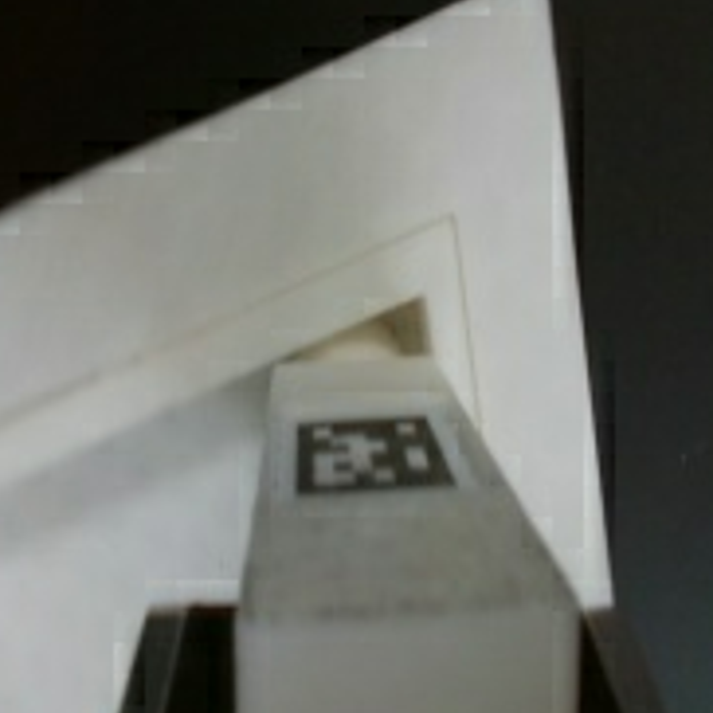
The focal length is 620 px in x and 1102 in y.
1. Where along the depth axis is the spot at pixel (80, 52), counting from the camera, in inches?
Approximately 5.2 in.
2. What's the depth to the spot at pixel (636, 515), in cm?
Approximately 15.1 cm.
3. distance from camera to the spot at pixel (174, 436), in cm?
Approximately 14.4 cm.
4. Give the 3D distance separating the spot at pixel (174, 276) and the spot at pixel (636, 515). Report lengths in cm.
Approximately 11.2 cm.
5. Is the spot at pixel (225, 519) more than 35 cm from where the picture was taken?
No.
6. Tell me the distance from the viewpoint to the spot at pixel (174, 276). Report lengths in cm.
Approximately 11.2 cm.
